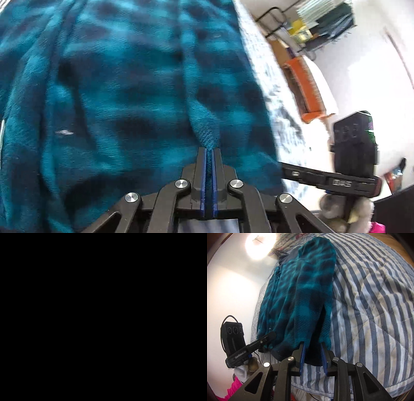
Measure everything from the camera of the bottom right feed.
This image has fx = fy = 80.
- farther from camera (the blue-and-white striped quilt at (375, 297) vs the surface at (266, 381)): the blue-and-white striped quilt at (375, 297)
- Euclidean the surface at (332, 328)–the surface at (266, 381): 12.5 cm
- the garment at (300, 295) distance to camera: 14.1 cm
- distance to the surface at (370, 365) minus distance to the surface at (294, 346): -4.8 cm
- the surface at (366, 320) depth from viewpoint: 10.3 cm
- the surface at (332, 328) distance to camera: 13.6 cm
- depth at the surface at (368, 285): 10.2 cm
